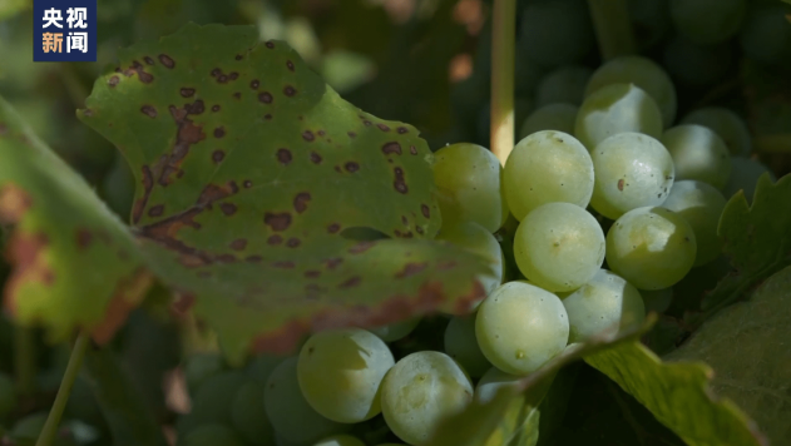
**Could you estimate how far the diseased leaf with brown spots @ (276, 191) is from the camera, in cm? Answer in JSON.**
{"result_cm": 17.1}

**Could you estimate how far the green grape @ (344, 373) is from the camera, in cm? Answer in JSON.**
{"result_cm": 16.9}

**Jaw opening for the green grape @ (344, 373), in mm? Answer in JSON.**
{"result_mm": 14}

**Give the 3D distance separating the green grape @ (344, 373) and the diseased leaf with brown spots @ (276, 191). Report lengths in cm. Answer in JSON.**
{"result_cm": 2.9}

